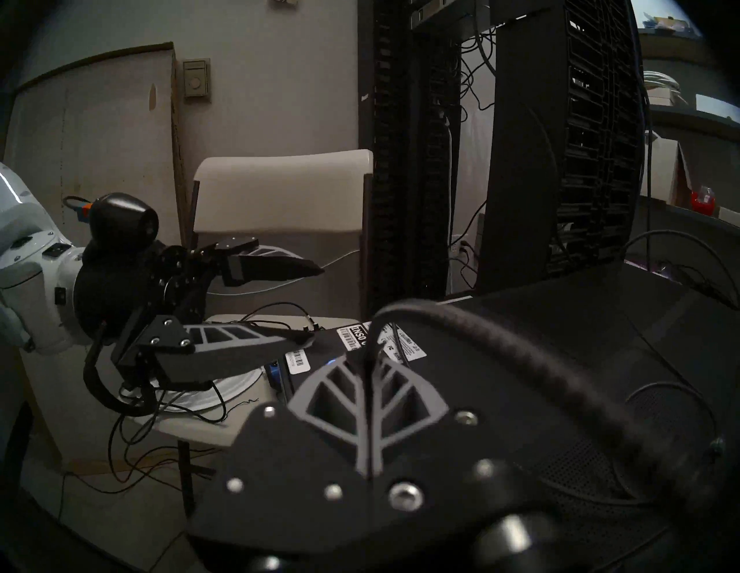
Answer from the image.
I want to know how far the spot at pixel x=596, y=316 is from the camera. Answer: Around 11.3 inches.
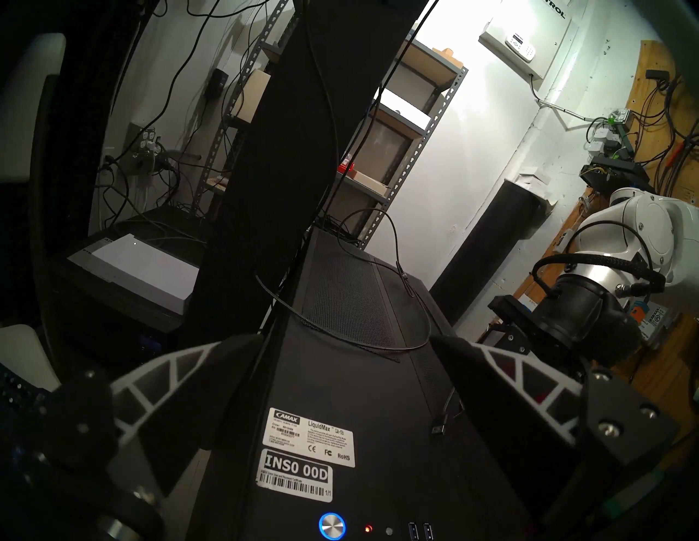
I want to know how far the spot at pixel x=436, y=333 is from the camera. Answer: Around 18.4 inches.
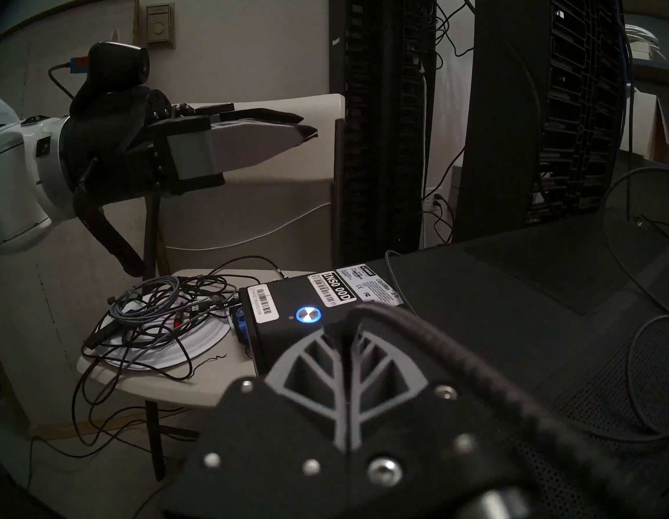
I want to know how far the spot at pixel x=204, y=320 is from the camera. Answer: Around 20.3 inches.
